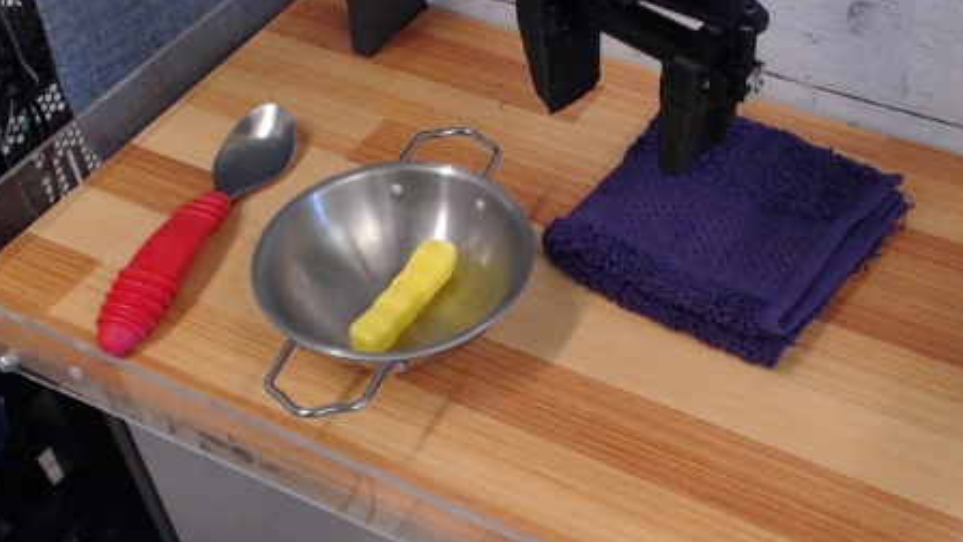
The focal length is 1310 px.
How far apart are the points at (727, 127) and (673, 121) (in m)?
0.028
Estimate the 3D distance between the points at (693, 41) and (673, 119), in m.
0.027
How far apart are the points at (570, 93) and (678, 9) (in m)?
0.081
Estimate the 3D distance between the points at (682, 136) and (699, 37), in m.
0.035
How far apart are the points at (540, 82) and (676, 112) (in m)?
0.065
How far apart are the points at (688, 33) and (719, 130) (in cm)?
4.1
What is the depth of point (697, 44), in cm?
40.5
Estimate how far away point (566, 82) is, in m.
0.464
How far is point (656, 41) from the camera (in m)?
0.419
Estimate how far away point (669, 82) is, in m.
0.411
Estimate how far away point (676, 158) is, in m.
0.432
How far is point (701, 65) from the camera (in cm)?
39.9
